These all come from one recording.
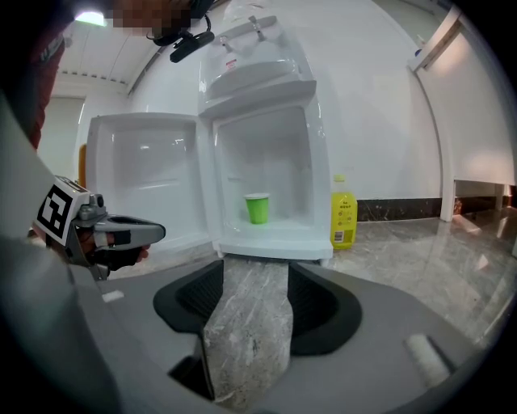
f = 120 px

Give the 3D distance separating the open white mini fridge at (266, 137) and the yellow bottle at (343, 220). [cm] distance from the open white mini fridge at (266, 137) to the yellow bottle at (343, 220) is roughly 35 cm
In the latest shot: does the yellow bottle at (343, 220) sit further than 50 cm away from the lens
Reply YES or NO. NO
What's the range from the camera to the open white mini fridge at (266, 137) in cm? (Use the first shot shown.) Measured from the camera, the open white mini fridge at (266, 137) is 39 cm away.
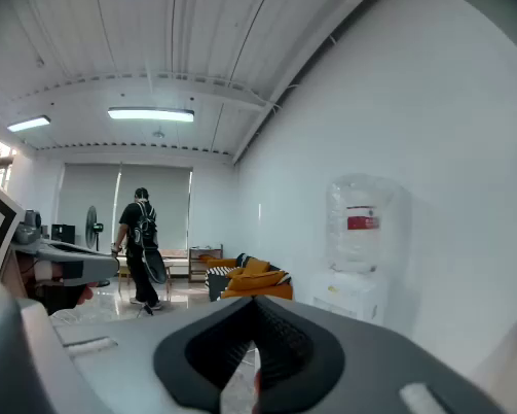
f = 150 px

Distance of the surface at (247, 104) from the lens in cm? In camera coordinates, the surface at (247, 104) has a depth of 196 cm.
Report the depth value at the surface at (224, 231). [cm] The surface at (224, 231) has a depth from the camera of 339 cm.
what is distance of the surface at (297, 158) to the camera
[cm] Along the camera's viewing axis, the surface at (297, 158) is 160 cm out.
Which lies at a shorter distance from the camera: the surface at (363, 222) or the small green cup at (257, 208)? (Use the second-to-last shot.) For the surface at (363, 222) versus the small green cup at (257, 208), closer to the camera is the small green cup at (257, 208).
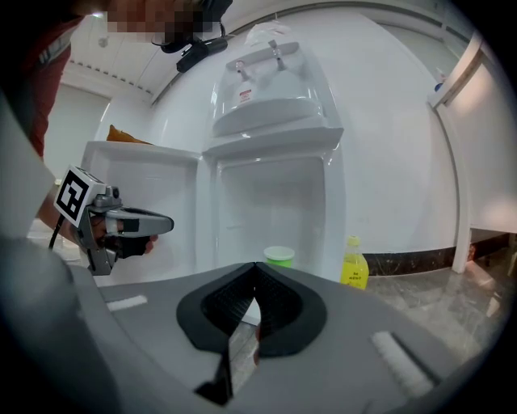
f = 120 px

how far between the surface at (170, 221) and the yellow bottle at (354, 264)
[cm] As the crow flies, the surface at (170, 221) to the yellow bottle at (354, 264) is 37 cm.
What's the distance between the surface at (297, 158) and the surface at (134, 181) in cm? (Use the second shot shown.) From the surface at (297, 158) to the surface at (134, 181) it is 356 cm.
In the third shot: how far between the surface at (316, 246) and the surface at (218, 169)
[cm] distance from the surface at (316, 246) to the surface at (218, 169) is roughly 35 cm
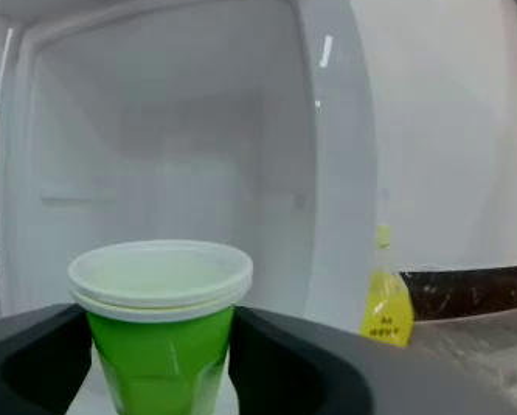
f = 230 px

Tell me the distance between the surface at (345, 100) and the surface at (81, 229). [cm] Measured point to point, the surface at (345, 100) and the surface at (81, 229) are 26 cm apart.
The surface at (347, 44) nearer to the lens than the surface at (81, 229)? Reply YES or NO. YES
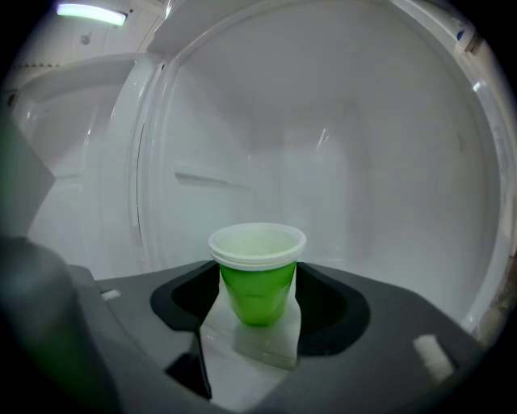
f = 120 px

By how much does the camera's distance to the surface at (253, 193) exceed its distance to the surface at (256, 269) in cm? The front-to-back separation from the surface at (256, 269) back to the surface at (253, 193) is 15 cm.
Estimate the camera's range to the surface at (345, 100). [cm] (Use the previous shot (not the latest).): The surface at (345, 100) appears at a camera distance of 14 cm.
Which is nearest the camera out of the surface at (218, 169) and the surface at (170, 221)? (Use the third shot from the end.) In the depth comparison of the surface at (218, 169) and the surface at (170, 221), the closer one is the surface at (170, 221).
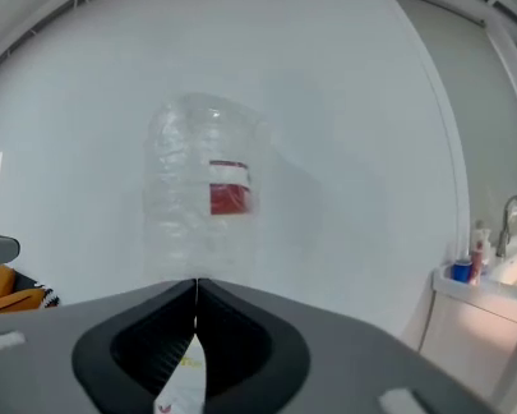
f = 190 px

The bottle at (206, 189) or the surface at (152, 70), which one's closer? From the camera's viewpoint, the closer of the surface at (152, 70) and the bottle at (206, 189) is the bottle at (206, 189).
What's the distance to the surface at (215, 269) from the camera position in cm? From where the picture was taken, the surface at (215, 269) is about 35 cm away.
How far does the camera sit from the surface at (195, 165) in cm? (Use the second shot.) By my estimate, the surface at (195, 165) is 343 cm from the camera.
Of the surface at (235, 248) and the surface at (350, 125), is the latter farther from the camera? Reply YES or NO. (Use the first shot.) YES
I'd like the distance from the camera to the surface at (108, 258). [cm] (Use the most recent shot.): Measured from the camera, the surface at (108, 258) is 61 cm away.
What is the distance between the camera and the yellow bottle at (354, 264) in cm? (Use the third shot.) The yellow bottle at (354, 264) has a depth from the camera of 20 cm.
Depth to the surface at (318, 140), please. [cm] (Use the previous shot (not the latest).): The estimated depth of the surface at (318, 140) from the camera is 17 cm.
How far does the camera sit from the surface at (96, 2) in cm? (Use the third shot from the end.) Along the camera's viewing axis, the surface at (96, 2) is 12 cm out.
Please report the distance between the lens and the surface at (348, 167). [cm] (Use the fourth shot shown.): The surface at (348, 167) sits 14 cm from the camera.
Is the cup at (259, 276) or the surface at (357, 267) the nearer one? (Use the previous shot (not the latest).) Of the two, the cup at (259, 276) and the surface at (357, 267), the one nearest the camera is the cup at (259, 276).
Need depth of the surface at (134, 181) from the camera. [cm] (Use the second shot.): Looking through the camera, the surface at (134, 181) is about 301 cm away.
